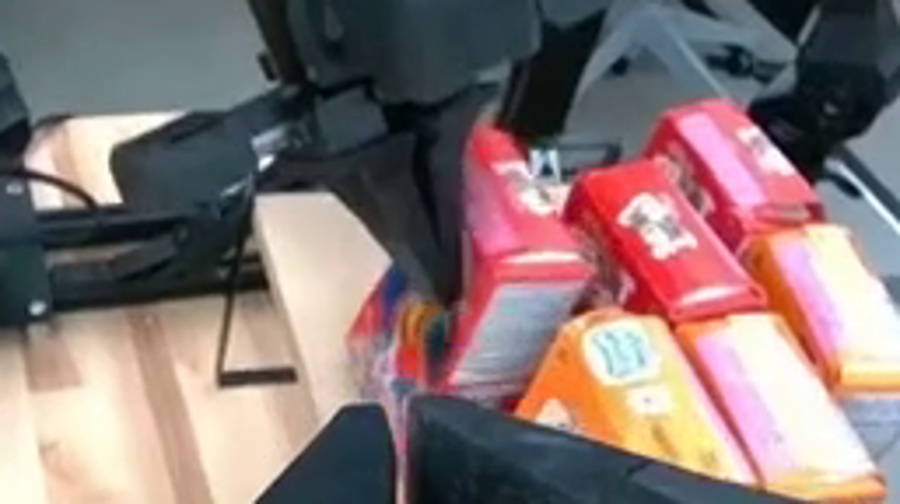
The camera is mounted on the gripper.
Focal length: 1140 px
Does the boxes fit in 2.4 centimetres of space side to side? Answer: no
